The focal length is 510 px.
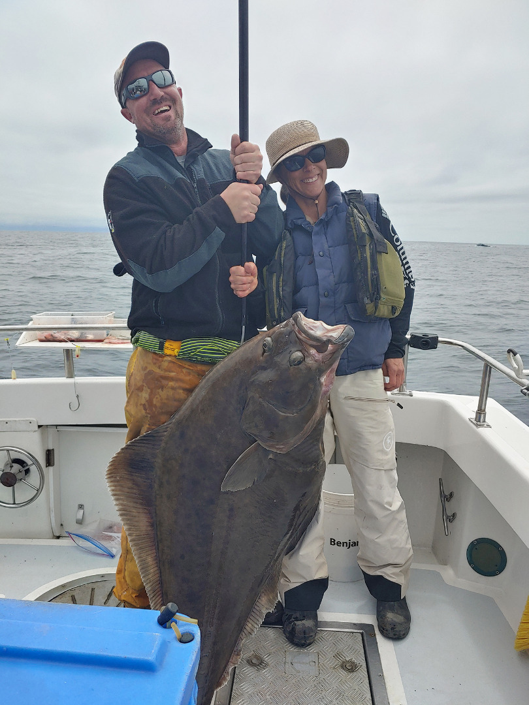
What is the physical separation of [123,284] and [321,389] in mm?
23318

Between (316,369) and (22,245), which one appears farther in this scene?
(22,245)

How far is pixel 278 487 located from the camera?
1670mm

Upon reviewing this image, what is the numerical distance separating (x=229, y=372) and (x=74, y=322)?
11.7 ft

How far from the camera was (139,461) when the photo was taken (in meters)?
1.75

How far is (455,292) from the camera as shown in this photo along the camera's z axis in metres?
29.2

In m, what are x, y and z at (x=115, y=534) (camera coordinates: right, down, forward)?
(-1.04, 1.27, 3.54)

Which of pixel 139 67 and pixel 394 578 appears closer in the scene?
pixel 139 67

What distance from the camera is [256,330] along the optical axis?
8.30 feet

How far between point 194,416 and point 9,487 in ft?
8.50

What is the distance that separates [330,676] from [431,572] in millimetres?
1121

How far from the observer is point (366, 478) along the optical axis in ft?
8.78

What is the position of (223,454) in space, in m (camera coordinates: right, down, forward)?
(-0.13, 0.33, 1.64)

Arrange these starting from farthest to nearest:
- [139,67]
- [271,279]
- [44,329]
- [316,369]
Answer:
[44,329]
[271,279]
[139,67]
[316,369]

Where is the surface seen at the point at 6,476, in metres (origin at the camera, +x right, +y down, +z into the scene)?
(-1.80, 0.86, 3.54)

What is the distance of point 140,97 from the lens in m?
2.14

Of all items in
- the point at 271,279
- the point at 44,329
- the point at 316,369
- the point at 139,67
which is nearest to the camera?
the point at 316,369

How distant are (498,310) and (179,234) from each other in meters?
24.4

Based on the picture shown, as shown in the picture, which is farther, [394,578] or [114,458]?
[394,578]

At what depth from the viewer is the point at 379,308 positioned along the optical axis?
2561mm

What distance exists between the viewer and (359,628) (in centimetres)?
273

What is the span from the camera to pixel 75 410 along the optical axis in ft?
11.7

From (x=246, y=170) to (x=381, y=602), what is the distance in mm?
2335
